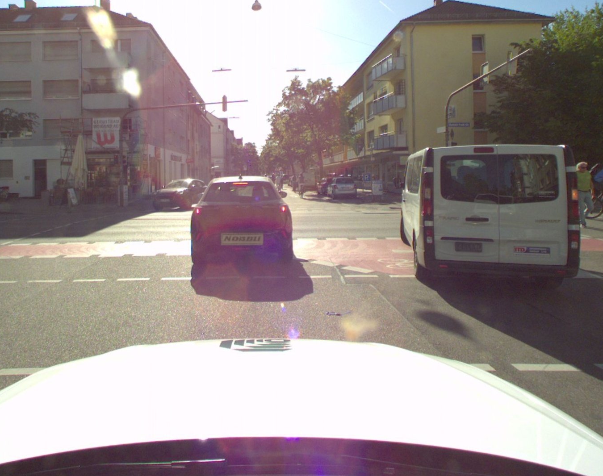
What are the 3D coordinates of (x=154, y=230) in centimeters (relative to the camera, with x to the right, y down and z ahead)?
(-415, -20, 1179)

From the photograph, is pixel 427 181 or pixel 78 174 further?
pixel 78 174

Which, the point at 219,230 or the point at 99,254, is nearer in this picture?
the point at 219,230

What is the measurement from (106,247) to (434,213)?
7.12 meters

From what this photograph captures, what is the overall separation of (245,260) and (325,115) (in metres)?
30.3

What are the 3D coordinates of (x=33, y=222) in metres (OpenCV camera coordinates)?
(-9.50, -0.49, 14.35)

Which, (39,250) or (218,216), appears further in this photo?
(39,250)

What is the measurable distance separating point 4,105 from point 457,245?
33.2 m

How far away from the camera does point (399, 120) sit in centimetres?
3403

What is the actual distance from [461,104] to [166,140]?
23.0m

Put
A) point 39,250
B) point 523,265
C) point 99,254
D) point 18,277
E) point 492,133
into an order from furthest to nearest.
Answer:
point 492,133 → point 39,250 → point 99,254 → point 18,277 → point 523,265

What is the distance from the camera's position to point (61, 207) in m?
22.1

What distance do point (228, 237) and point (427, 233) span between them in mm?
3077

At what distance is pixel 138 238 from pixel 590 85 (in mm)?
23724

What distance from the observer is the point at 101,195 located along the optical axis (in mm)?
29401

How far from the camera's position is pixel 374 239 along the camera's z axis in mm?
10463

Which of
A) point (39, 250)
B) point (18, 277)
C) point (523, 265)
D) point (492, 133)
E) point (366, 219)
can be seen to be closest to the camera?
point (523, 265)

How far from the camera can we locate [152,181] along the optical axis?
3115 centimetres

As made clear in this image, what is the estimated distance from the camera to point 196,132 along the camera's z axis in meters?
53.1

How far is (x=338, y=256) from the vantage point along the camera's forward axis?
27.3ft

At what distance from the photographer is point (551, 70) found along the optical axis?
2440cm

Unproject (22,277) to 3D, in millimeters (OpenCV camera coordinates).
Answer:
(-4502, 635, 6636)

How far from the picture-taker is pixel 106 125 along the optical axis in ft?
86.7
